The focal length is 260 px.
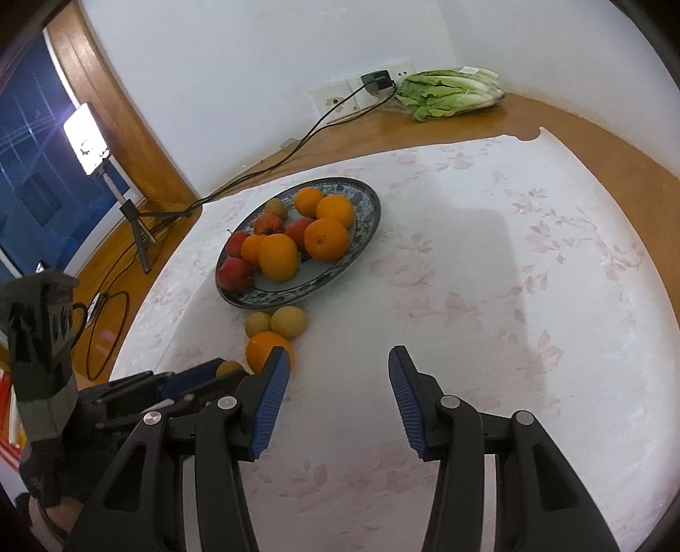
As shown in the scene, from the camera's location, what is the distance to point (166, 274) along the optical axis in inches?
13.30

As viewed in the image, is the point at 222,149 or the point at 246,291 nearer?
the point at 246,291

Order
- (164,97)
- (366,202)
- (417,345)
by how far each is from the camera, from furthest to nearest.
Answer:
(164,97) → (366,202) → (417,345)

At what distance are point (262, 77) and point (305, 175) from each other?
0.290 meters

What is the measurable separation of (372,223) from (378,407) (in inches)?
5.65

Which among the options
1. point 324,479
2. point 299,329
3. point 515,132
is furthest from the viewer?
point 515,132

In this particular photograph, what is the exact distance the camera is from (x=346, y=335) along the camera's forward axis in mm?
176

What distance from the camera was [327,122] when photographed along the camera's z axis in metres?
0.503

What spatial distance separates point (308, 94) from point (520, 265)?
0.535 metres

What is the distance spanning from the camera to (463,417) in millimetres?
67

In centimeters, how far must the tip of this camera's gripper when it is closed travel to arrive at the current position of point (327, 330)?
5.6

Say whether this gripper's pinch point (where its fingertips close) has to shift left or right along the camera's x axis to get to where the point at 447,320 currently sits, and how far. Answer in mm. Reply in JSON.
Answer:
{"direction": "right", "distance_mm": 67}

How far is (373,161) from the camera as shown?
31.2 cm

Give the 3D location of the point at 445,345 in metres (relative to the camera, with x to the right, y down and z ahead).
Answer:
(0.064, 0.036, 0.146)

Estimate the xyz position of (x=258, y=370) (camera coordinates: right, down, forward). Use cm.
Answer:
(-5.2, 5.5, 15.8)

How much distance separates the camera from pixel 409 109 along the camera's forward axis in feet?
1.253

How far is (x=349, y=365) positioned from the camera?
16.2 cm

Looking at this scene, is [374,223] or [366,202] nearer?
[374,223]

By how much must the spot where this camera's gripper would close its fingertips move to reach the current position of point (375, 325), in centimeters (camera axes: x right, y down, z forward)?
(2.3, -1.0, 4.4)

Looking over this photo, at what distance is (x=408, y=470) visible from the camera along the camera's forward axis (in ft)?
0.361

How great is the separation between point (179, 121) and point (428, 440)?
2.013 feet

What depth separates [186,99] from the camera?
0.362 meters

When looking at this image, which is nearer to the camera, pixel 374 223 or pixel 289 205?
pixel 374 223

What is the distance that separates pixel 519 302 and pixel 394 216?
13.4cm

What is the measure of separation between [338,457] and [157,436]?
0.344ft

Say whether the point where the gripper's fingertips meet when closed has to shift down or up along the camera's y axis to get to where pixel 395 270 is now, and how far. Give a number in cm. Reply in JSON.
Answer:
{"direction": "up", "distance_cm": 4.8}

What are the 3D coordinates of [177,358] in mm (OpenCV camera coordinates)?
(-162, 73, 221)
